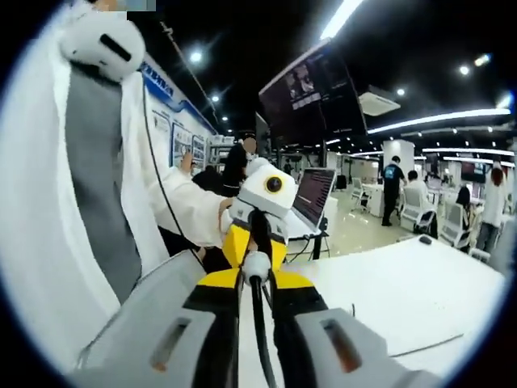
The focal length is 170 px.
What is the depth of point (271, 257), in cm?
15.8
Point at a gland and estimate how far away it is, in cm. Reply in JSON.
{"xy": [256, 265], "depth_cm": 11.6}
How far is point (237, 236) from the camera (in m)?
0.161
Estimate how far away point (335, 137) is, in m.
0.540
